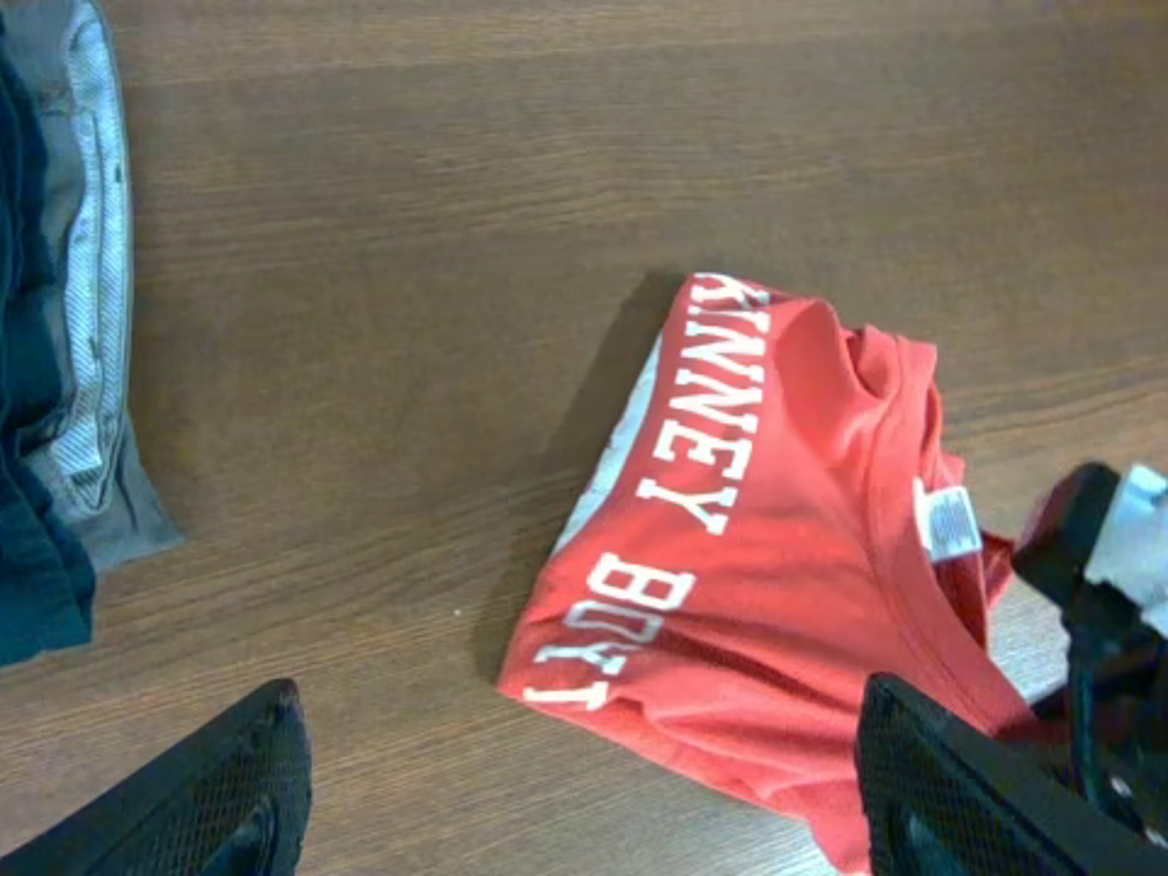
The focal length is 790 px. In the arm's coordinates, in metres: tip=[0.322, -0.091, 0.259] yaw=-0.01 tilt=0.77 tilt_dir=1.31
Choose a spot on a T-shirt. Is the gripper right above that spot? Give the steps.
T-shirt: at (745, 585)
Spot straight below the gripper: (440, 681)
Offset right in the image ~ 0.129 m
Offset up in the image ~ 0.042 m
Image right, in the arm's axes = (cos(yaw), sin(yaw)) = (cos(-0.01), sin(-0.01)) = (1.000, -0.010)
Image up, in the arm's axes = (-sin(yaw), cos(yaw)) = (0.010, 1.000)
Move = offset right * image right + offset up * image up = 0.129 * (1.000, -0.010) + 0.042 * (0.010, 1.000) = (0.129, 0.041) m
New position = tip + move = (0.322, -0.091) + (0.129, 0.041) = (0.451, -0.050) m
Distance to move = sqrt(0.129**2 + 0.041**2) = 0.135 m
Lined up (within 0.02 m)? 0.135 >= 0.02, so no
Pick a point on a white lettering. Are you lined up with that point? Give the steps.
White lettering: at (648, 487)
Spot straight below the gripper: (440, 681)
Offset right in the image ~ 0.083 m
Offset up in the image ~ 0.083 m
Image right, in the arm's axes = (cos(yaw), sin(yaw)) = (cos(-0.01), sin(-0.01)) = (1.000, -0.010)
Image up, in the arm's axes = (-sin(yaw), cos(yaw)) = (0.010, 1.000)
Move = offset right * image right + offset up * image up = 0.083 * (1.000, -0.010) + 0.083 * (0.010, 1.000) = (0.084, 0.082) m
New position = tip + move = (0.322, -0.091) + (0.084, 0.082) = (0.406, -0.009) m
Distance to move = sqrt(0.084**2 + 0.082**2) = 0.117 m
Lined up (within 0.02 m)? 0.117 >= 0.02, so no
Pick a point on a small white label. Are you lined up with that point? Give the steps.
Small white label: at (945, 514)
Spot straight below the gripper: (440, 681)
Offset right in the image ~ 0.232 m
Offset up in the image ~ 0.079 m
Image right, in the arm's axes = (cos(yaw), sin(yaw)) = (cos(-0.01), sin(-0.01)) = (1.000, -0.010)
Image up, in the arm's axes = (-sin(yaw), cos(yaw)) = (0.010, 1.000)
Move = offset right * image right + offset up * image up = 0.232 * (1.000, -0.010) + 0.079 * (0.010, 1.000) = (0.233, 0.077) m
New position = tip + move = (0.322, -0.091) + (0.233, 0.077) = (0.555, -0.014) m
Distance to move = sqrt(0.233**2 + 0.077**2) = 0.245 m
Lined up (within 0.02 m)? 0.245 >= 0.02, so no
